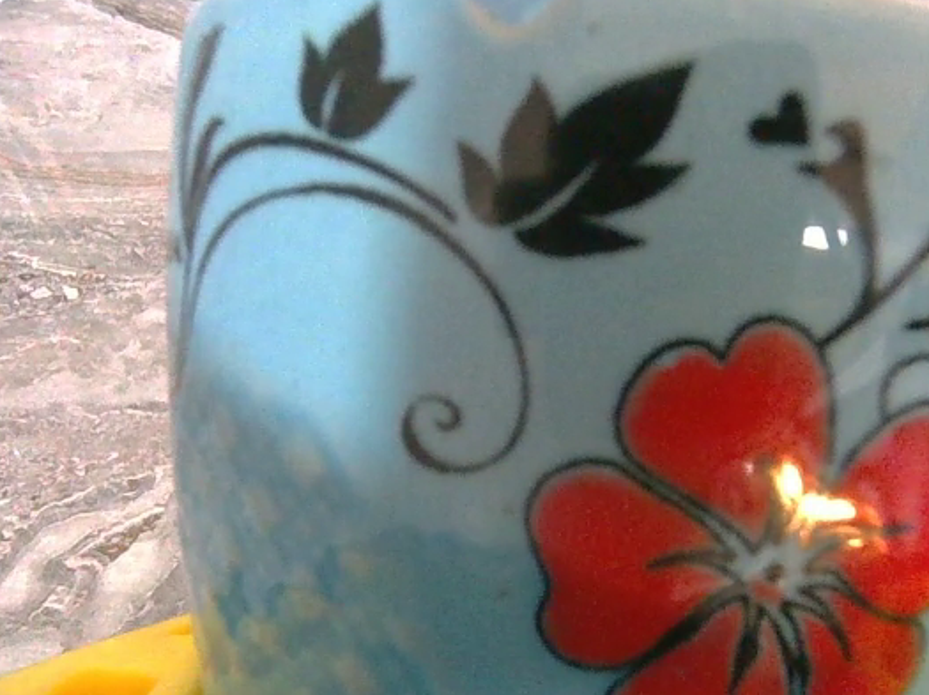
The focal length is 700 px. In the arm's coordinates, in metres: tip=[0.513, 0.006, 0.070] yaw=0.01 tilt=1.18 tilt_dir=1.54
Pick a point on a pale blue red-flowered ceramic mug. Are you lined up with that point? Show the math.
Pale blue red-flowered ceramic mug: at (561, 400)
Going straight down, the gripper lands at: (561, 642)
Offset right in the picture ≈ -0.006 m
Offset up in the picture ≈ -0.005 m, after correcting for the viewing angle (in raw pixels, the point is above the landing spot)
Picture right, in the arm's axes = (cos(yaw), sin(yaw)) = (cos(0.01), sin(0.01)) = (1.000, 0.010)
Picture up, in the arm's axes = (-sin(yaw), cos(yaw)) = (-0.010, 1.000)
Move = offset right · picture right + offset up · picture up = -0.006 · (1.000, 0.010) + (-0.005) · (-0.010, 1.000) = (-0.006, -0.005) m
Target = tip + move = (0.513, 0.006) + (-0.006, -0.005) = (0.507, 0.001) m
Length of the move = √((-0.006)² + (-0.005)²) = 0.008 m
Lined up (within 0.02 m)? 0.008 < 0.02, so yes
